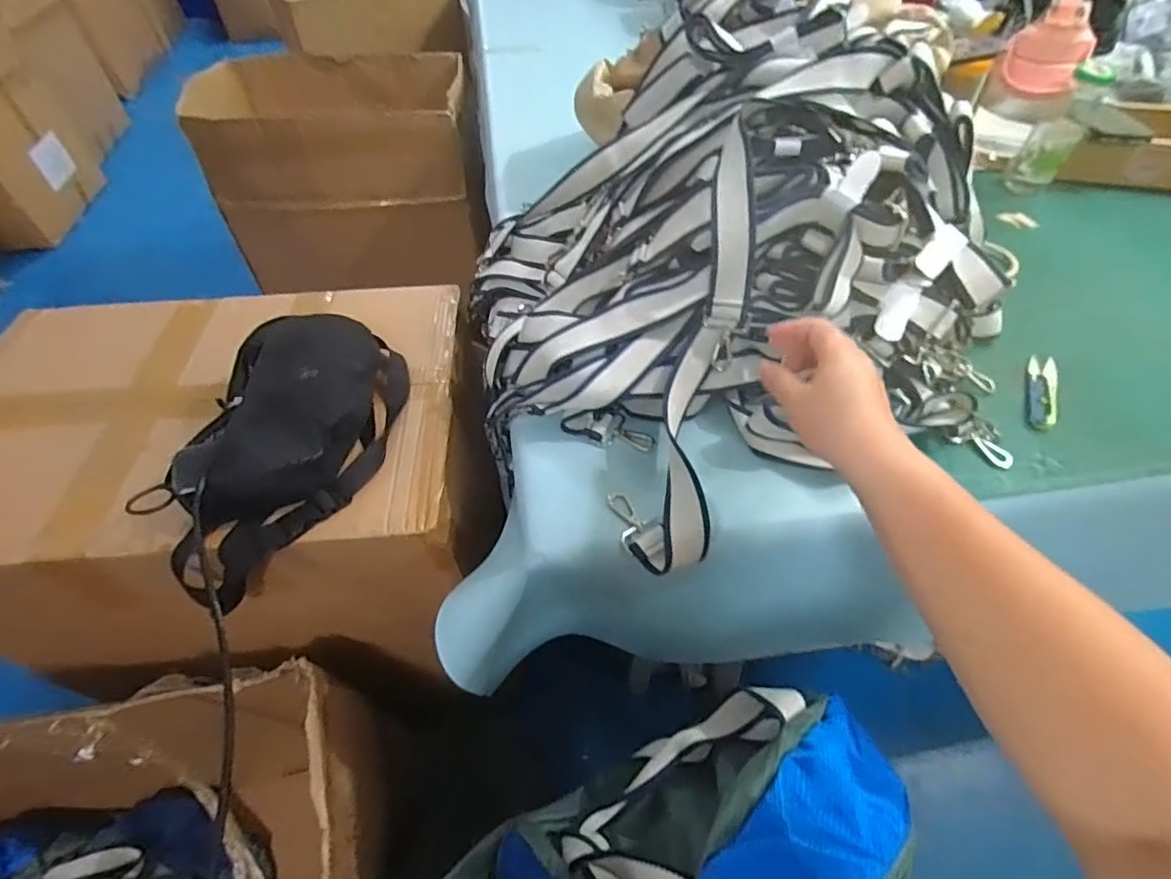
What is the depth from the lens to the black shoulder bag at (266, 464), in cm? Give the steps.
Edge pixels: (408, 364), (218, 602)
True size across the line of sight: about 31.8 cm
Size in the image = sqrt((408 - 218)^2 + (602 - 364)^2) = 305 px
Focal length: about 550 px
Depth = focal length * true size / size in the image = 550 * 31.8 / 305 = 57.3 cm
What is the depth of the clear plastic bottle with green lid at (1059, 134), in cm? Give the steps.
Edge pixels: (1108, 63), (1013, 192)
True size across the line of sight: about 23.0 cm
Size in the image = sqrt((1108 - 1013)^2 + (192 - 63)^2) = 160 px
Depth = focal length * true size / size in the image = 550 * 23.0 / 160 = 79.1 cm
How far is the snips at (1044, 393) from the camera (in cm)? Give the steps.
Edge pixels: (1038, 356), (1037, 431)
True size across the line of sight: about 7.8 cm
Size in the image = sqrt((1038 - 1037)^2 + (431 - 356)^2) = 75 px
Depth = focal length * true size / size in the image = 550 * 7.8 / 75 = 57.2 cm
